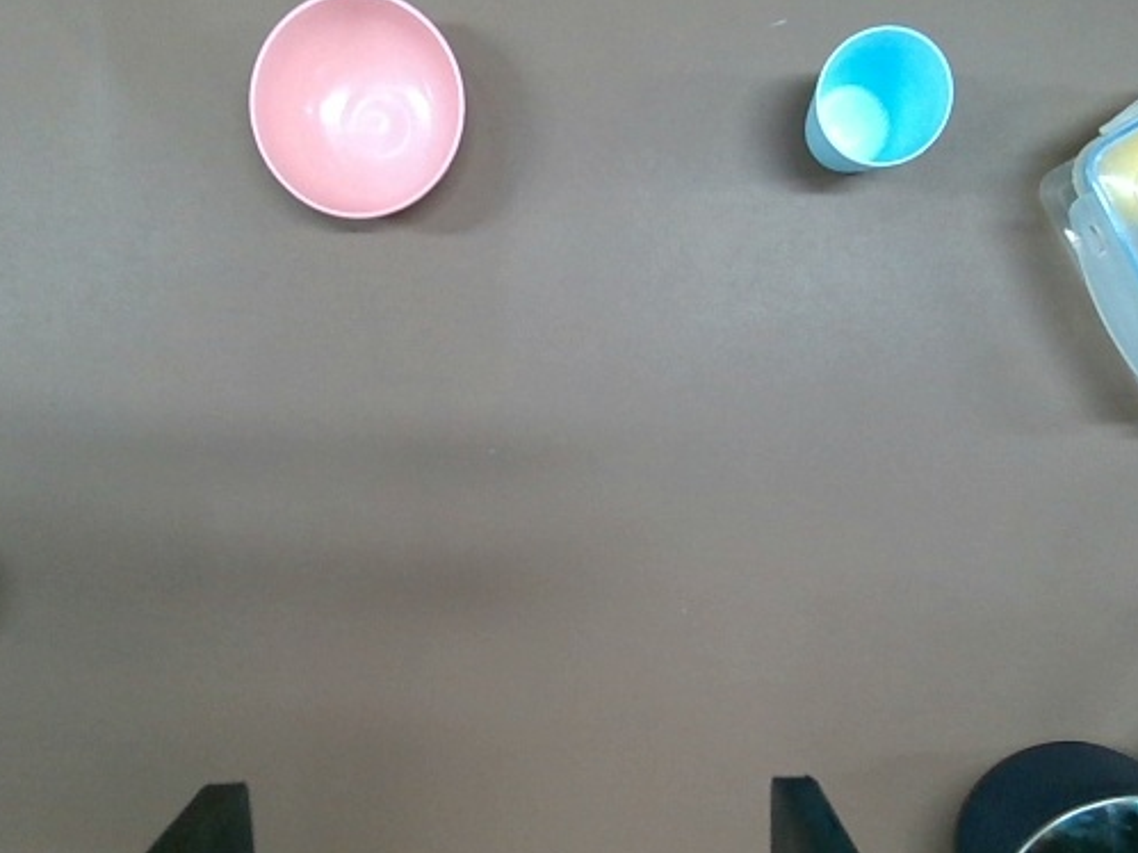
- distance from camera to the brighter blue cup seen at [883, 87]: 55.5 cm
- the pink bowl measured width: 13.1 cm
- the brighter blue cup seen at [883, 87] width: 8.6 cm
